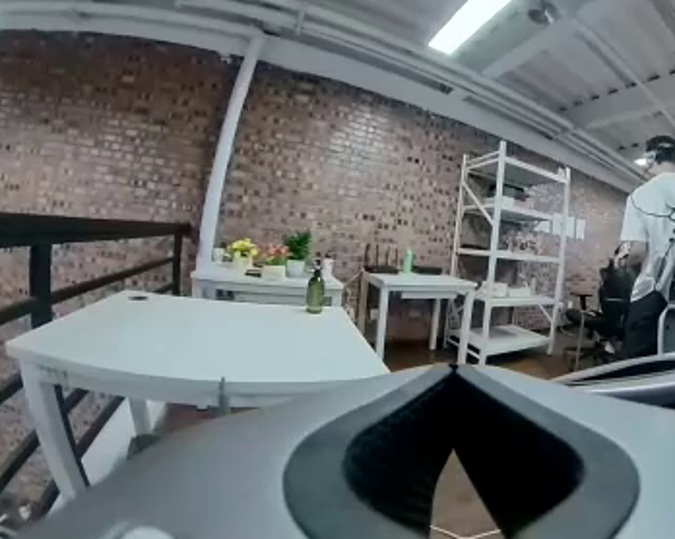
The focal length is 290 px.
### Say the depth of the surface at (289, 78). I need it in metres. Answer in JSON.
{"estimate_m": 2.230}

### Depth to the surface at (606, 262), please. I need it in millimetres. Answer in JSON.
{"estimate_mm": 3282}

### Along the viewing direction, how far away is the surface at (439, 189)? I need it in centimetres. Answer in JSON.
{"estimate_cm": 257.6}

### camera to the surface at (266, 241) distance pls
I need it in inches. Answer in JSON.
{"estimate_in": 93.1}

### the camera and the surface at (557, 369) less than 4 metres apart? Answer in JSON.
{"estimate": true}

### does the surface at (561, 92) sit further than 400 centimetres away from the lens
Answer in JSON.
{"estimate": false}

